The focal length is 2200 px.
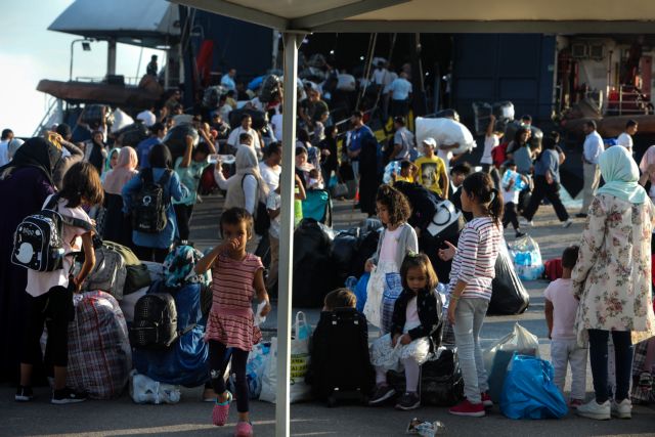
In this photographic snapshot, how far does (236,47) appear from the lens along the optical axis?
66696mm

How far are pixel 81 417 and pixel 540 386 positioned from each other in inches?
119

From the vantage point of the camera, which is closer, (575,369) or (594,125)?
(575,369)

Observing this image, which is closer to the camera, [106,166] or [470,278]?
[470,278]

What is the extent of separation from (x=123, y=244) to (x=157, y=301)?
7099mm

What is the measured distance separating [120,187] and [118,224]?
396 millimetres

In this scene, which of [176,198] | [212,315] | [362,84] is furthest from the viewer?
[362,84]

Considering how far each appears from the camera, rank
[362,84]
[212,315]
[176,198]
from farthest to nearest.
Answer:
[362,84]
[176,198]
[212,315]

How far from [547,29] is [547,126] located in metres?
46.0

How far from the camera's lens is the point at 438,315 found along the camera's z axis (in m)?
14.8

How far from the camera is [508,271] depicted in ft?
72.4

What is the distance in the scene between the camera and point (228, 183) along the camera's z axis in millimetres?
24837

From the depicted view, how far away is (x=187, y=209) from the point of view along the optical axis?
25064mm

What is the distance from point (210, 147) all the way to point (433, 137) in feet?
22.5

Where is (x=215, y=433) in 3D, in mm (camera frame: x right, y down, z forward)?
(-696, 1335, 13635)

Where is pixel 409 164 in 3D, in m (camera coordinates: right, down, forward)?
(0.96, -0.63, 25.68)

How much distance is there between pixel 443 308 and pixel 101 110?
2774cm

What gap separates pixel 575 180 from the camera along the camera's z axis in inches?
2079

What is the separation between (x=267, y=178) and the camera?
986 inches

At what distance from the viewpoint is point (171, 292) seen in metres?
15.9

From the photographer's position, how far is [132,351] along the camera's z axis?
15722 millimetres

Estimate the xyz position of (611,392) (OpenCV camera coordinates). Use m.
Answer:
(1.94, 1.19, 15.03)

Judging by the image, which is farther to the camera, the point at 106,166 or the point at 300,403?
the point at 106,166
